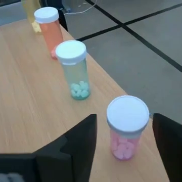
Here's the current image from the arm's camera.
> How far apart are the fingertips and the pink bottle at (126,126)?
roughly 1.5 centimeters
